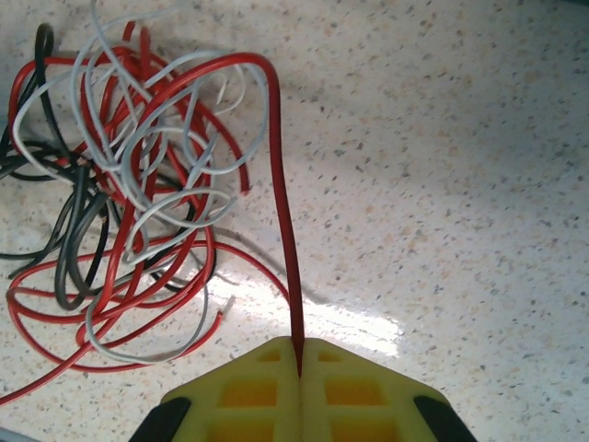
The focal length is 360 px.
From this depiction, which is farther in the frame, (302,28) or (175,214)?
(175,214)

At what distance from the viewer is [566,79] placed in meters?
0.14

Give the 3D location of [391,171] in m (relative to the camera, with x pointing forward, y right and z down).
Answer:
(0.164, 0.044, -0.024)

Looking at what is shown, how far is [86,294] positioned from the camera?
0.516ft

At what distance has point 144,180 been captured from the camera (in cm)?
15.6

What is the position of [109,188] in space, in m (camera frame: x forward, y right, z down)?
(0.175, -0.091, -0.018)

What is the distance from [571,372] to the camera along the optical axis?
0.17m

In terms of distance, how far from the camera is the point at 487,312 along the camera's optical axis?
0.560ft

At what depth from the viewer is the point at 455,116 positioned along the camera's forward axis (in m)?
0.15

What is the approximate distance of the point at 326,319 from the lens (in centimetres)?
18.5

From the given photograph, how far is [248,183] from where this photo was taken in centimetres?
17.6

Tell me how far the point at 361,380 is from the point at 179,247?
0.423 feet

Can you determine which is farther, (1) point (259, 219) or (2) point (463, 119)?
(1) point (259, 219)

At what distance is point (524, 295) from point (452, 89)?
0.10 meters

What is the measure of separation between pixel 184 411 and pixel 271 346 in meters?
0.03

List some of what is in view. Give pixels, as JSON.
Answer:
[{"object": "red cable", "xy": [279, 184]}]

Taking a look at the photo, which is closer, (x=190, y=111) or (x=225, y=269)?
(x=190, y=111)

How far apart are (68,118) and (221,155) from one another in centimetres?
8.5
